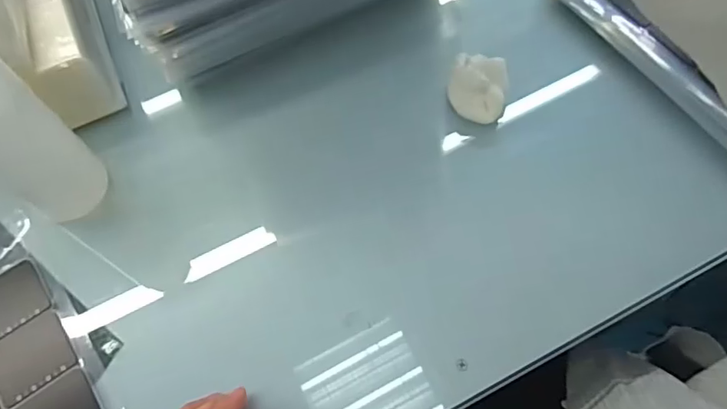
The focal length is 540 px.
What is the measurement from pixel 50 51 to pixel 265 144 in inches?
9.29

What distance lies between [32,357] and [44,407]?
0.132 feet

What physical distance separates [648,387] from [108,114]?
0.483 m

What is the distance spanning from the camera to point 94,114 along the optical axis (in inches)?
18.17

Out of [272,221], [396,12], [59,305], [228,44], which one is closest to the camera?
[59,305]

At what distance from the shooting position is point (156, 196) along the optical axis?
57.2cm

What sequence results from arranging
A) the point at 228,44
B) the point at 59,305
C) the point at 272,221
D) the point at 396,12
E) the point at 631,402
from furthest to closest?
the point at 272,221
the point at 396,12
the point at 228,44
the point at 59,305
the point at 631,402

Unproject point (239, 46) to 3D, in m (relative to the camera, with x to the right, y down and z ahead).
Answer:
(-0.112, -0.143, 0.494)

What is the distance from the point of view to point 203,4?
0.436 meters

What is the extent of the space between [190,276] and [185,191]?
0.097 metres

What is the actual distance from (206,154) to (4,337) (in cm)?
25.9

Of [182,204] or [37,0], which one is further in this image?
[182,204]

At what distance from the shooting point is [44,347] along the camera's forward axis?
1.318ft

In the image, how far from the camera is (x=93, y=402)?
0.382m

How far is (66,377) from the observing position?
1.276 ft

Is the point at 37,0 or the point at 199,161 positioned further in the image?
the point at 199,161

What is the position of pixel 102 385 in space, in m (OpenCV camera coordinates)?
(-0.189, 0.131, 0.394)

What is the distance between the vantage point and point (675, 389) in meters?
0.354

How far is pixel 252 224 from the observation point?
2.120ft

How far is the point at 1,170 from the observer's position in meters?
0.373

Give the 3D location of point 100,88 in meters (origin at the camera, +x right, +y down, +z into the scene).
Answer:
(-0.221, -0.097, 0.459)

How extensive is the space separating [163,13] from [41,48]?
0.101 metres

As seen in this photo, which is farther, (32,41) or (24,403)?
(32,41)
